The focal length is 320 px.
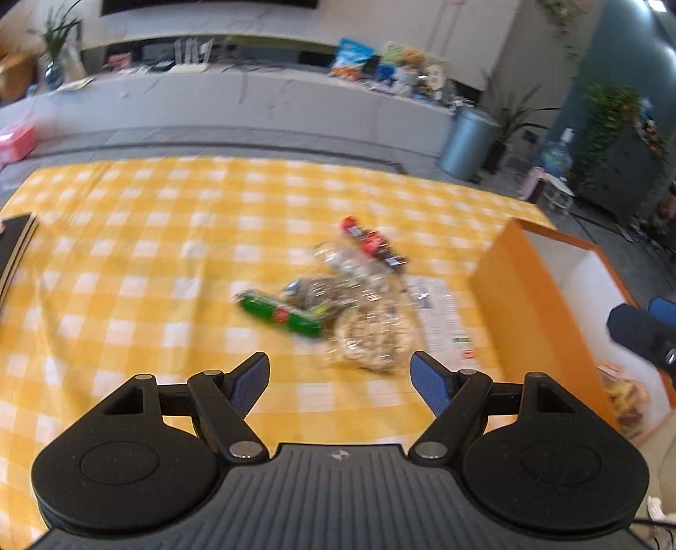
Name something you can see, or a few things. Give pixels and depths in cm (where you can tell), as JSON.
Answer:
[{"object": "orange box", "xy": [524, 313], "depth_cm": 29.9}, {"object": "green bar", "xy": [279, 315], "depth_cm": 28.0}, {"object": "flat white packet", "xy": [440, 315], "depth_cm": 33.6}, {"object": "snack bag", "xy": [625, 394]}, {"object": "yellow checked tablecloth", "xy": [169, 237], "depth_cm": 33.1}]

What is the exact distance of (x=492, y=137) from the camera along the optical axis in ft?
4.701

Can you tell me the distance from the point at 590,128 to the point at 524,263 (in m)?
2.713

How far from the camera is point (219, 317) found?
28.2 centimetres

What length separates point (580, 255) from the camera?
38.6 cm

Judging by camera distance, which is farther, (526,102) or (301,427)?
(526,102)

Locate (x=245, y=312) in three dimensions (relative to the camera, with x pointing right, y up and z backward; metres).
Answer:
(-0.091, -0.028, -0.293)

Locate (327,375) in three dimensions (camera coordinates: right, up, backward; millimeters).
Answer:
(-11, -81, -271)

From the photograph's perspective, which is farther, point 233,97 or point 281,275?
point 233,97

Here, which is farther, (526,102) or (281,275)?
(526,102)

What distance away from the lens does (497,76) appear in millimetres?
1548

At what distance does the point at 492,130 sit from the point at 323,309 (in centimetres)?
162.4

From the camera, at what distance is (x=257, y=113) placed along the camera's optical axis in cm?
138.8

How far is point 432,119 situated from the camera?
1.539 meters

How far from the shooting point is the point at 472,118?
1386 millimetres

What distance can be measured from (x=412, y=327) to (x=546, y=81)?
2400 millimetres

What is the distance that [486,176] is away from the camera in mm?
1772

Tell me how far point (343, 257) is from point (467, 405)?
0.827 feet
